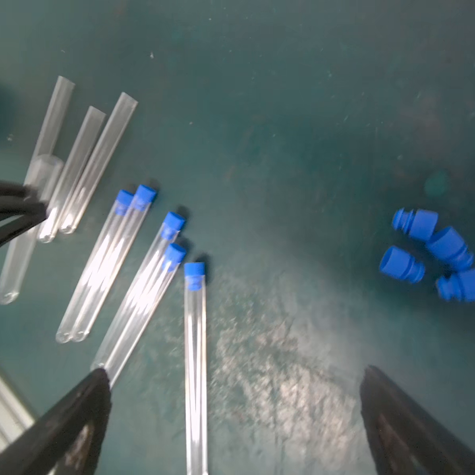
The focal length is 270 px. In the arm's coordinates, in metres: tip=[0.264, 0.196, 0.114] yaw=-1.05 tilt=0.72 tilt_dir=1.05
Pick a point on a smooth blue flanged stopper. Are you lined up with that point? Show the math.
Smooth blue flanged stopper: at (194, 269)
Going straight down, the gripper lands at: (291, 330)
Gap right in the picture: about -0.072 m
Gap up in the picture: about 0.040 m
Picture right, in the arm's axes = (cos(yaw), sin(yaw)) = (cos(-1.05), sin(-1.05)) = (0.498, -0.867)
Picture up, in the arm's axes = (-sin(yaw), cos(yaw)) = (0.867, 0.498)
Move = gap right * picture right + gap up * picture up = -0.072 * (0.498, -0.867) + 0.040 * (0.867, 0.498) = (-0.001, 0.082) m
New position = tip + move = (0.264, 0.196) + (-0.001, 0.082) = (0.263, 0.278) m
Distance to move = sqrt((-0.001)^2 + 0.082^2) = 0.082 m
Lined up (within 0.02 m)? 0.082 >= 0.02, so no
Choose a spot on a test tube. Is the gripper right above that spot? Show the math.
Test tube: at (88, 280)
Going straight down, the gripper lands at: (291, 330)
Gap right in the picture: about -0.205 m
Gap up in the picture: about 0.030 m
Picture right, in the arm's axes = (cos(yaw), sin(yaw)) = (cos(-1.05), sin(-1.05)) = (0.498, -0.867)
Picture up, in the arm's axes = (-sin(yaw), cos(yaw)) = (0.867, 0.498)
Move = gap right * picture right + gap up * picture up = -0.205 * (0.498, -0.867) + 0.030 * (0.867, 0.498) = (-0.076, 0.193) m
New position = tip + move = (0.264, 0.196) + (-0.076, 0.193) = (0.188, 0.389) m
Distance to move = sqrt((-0.076)^2 + 0.193^2) = 0.207 m
Lined up (within 0.02 m)? 0.207 >= 0.02, so no
